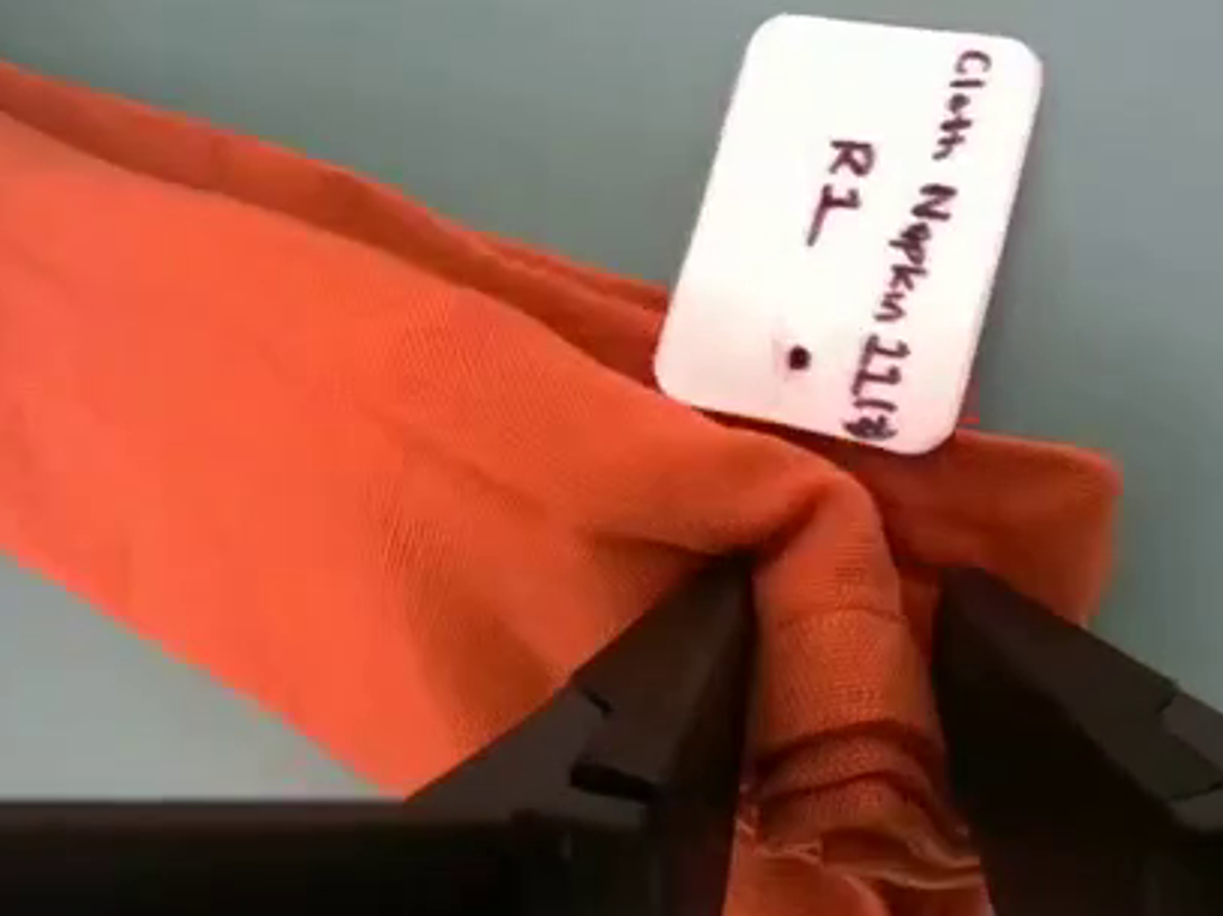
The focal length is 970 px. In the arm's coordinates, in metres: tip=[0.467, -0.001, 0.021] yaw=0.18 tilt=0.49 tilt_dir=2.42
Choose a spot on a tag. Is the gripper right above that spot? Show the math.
Tag: pixel (851, 235)
Going straight down, the gripper lands at: (842, 603)
Error right in the image ≈ -0.002 m
Error up in the image ≈ 0.045 m
Image right, in the arm's axes = (cos(yaw), sin(yaw)) = (cos(0.18), sin(0.18)) = (0.984, 0.179)
Image up, in the arm's axes = (-sin(yaw), cos(yaw)) = (-0.179, 0.984)
Move = error right × image right + error up × image up = -0.002 × (0.984, 0.179) + 0.045 × (-0.179, 0.984) = (-0.010, 0.044) m
Goal = tip + move = (0.467, -0.001) + (-0.010, 0.044) = (0.457, 0.043) m
Distance to move = √((-0.010)² + 0.044²) = 0.045 m
Lined up (within 0.02 m)? 0.045 ≥ 0.02, so no
